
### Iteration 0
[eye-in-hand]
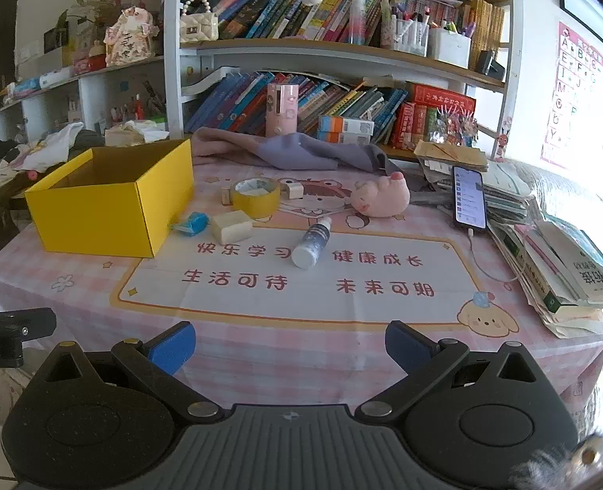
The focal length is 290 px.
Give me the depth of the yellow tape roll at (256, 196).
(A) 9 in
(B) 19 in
(B)
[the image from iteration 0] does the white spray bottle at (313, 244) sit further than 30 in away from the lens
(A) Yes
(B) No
(B)

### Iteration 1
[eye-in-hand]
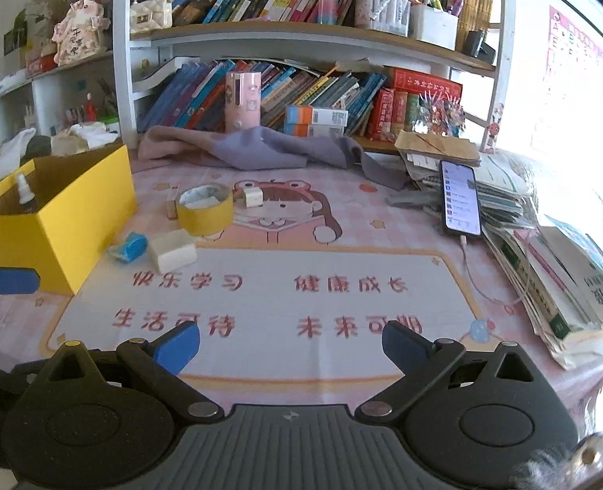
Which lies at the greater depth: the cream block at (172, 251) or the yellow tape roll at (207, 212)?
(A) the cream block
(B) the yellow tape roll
(B)
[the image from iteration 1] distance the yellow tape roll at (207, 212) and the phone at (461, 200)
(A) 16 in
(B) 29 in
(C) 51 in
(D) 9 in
(A)

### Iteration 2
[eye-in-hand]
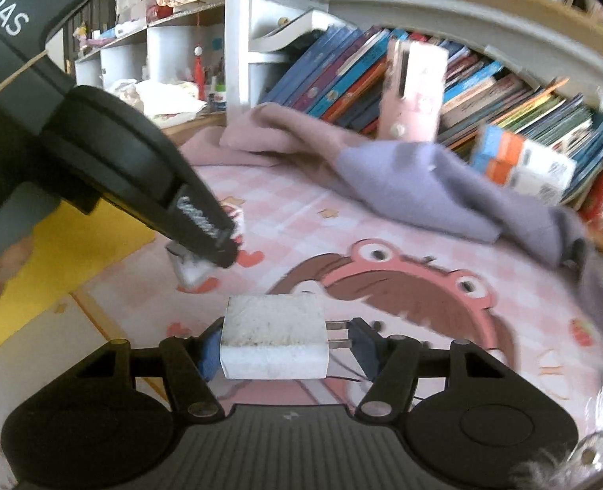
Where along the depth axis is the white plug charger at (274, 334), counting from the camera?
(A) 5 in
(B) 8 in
(A)
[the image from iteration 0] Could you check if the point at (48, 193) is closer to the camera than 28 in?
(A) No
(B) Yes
(B)
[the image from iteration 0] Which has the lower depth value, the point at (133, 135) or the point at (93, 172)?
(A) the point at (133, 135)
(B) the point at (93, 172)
(B)
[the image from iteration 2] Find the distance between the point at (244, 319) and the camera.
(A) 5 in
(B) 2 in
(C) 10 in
(A)
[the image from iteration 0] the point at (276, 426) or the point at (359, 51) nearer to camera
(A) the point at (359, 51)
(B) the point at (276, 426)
(B)
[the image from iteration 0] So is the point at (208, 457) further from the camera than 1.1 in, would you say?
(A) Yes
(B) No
(A)
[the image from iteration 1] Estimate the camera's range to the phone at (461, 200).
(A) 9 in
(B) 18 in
(B)
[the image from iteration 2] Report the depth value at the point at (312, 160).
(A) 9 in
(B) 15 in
(B)
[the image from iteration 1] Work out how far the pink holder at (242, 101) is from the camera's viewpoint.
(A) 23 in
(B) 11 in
(A)
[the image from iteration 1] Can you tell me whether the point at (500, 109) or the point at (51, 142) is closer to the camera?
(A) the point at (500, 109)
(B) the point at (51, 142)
(B)
